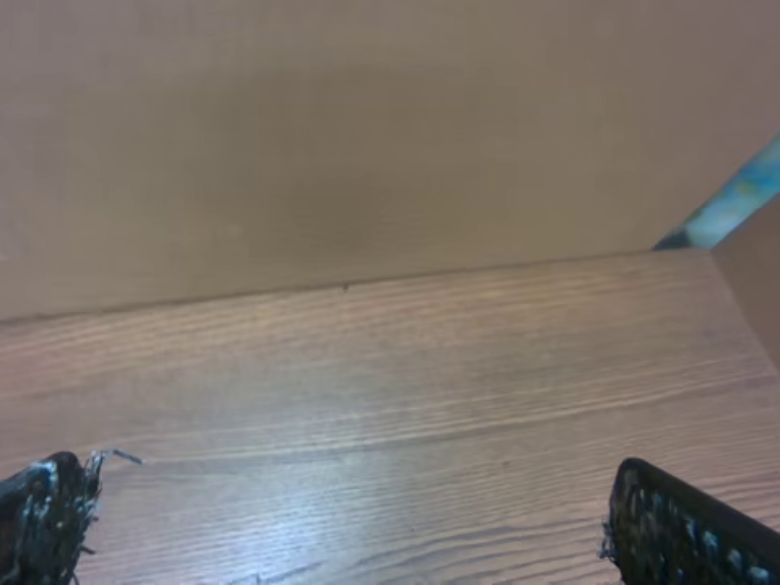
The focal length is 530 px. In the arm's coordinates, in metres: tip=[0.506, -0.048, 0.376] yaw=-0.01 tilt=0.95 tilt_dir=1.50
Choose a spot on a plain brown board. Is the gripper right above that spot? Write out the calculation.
Plain brown board: at (194, 148)
Going straight down, the gripper lands at: (317, 564)
Offset right in the picture: about -0.102 m
Offset up in the picture: about 0.250 m
Picture right, in the arm's axes = (cos(yaw), sin(yaw)) = (cos(-0.01), sin(-0.01)) = (1.000, -0.010)
Picture up, in the arm's axes = (-sin(yaw), cos(yaw)) = (0.010, 1.000)
Move = offset right * picture right + offset up * picture up = -0.102 * (1.000, -0.010) + 0.250 * (0.010, 1.000) = (-0.099, 0.251) m
New position = tip + move = (0.506, -0.048) + (-0.099, 0.251) = (0.407, 0.203) m
Distance to move = sqrt((-0.099)^2 + 0.251^2) = 0.270 m
Lined up (within 0.02 m)? 0.270 >= 0.02, so no
